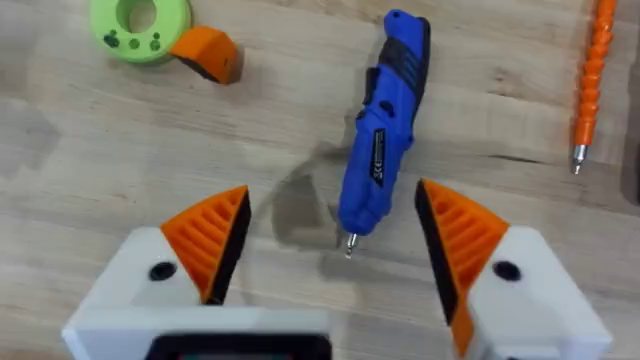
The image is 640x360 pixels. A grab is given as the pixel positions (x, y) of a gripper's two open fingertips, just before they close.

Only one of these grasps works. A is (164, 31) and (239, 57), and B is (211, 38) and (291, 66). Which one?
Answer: A

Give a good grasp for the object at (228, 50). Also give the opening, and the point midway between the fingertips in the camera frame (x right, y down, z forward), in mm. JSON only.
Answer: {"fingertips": [[186, 9], [220, 89]], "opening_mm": 70, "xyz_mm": [-99, -102, 298]}

